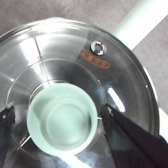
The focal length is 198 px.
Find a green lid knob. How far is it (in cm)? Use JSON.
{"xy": [62, 118], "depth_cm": 11.3}
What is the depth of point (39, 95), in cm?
13.3
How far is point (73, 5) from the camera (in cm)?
32.4
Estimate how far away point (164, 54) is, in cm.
32.5
